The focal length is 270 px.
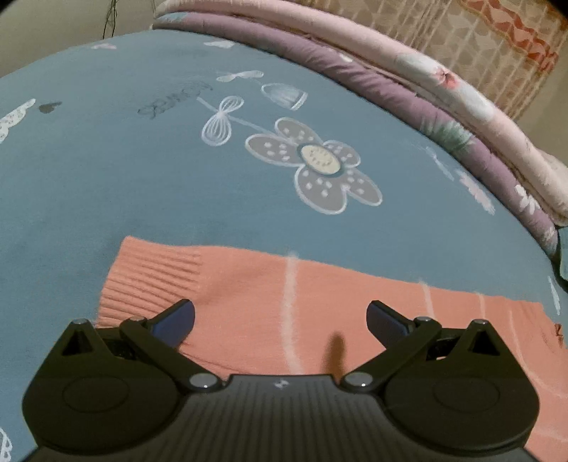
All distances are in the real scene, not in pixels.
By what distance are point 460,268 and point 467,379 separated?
294mm

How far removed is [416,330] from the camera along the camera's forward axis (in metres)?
0.088

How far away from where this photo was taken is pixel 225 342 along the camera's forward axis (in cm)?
14.2

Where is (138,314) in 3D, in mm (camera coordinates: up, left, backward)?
(-43, 82, -132)

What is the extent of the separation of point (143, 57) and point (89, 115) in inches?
10.85

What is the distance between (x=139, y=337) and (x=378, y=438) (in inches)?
3.15

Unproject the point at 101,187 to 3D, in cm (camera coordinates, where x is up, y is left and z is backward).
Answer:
(4.3, 15.0, -17.9)

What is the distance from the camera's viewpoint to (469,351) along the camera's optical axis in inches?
2.46

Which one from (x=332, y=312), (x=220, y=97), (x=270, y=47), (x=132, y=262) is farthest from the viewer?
(x=270, y=47)

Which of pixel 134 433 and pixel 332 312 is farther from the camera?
pixel 332 312

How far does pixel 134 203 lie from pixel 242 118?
0.196m

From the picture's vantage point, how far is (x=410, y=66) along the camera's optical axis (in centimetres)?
52.6

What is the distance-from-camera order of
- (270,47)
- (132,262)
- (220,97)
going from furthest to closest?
1. (270,47)
2. (220,97)
3. (132,262)

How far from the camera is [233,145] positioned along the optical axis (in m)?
0.270

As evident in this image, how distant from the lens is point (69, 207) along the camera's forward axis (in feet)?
0.515

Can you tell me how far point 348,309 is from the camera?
18.1cm

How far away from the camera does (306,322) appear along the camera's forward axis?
0.165 meters

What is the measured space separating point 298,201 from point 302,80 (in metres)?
0.421

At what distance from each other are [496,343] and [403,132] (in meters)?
0.601

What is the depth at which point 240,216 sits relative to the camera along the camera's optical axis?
0.211m

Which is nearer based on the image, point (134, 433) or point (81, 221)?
point (134, 433)

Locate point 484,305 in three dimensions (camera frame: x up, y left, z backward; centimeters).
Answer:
(-8.1, -24.7, -24.4)

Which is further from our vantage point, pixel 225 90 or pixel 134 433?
pixel 225 90
